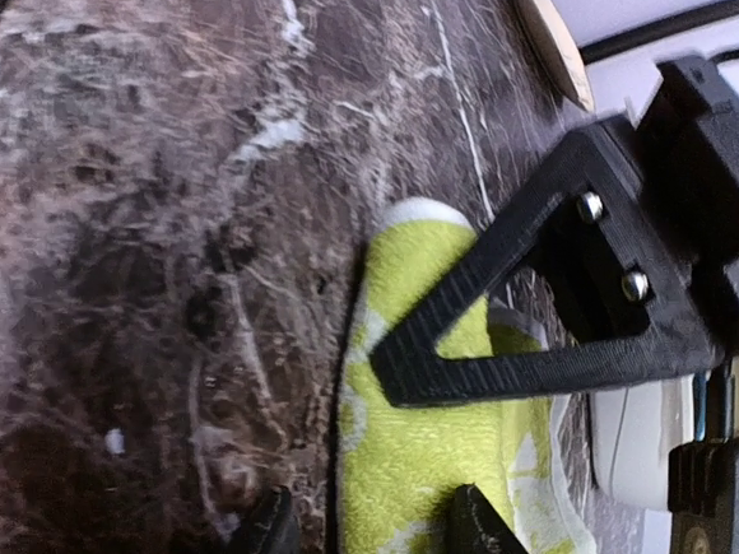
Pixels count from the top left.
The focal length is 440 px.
Question: Say the depth of point (112, 357).
Answer: ~74mm

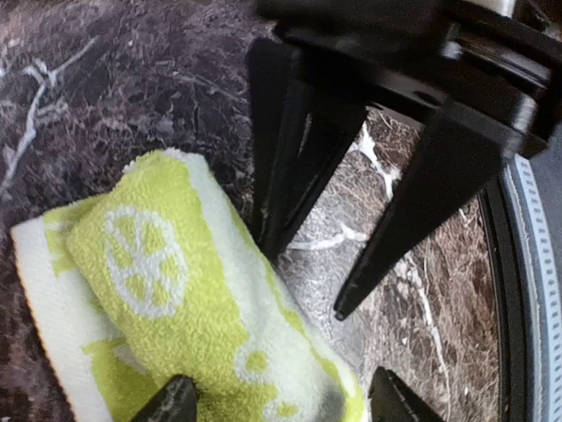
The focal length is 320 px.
Question: Say the depth of point (365, 213).
Answer: ~195mm

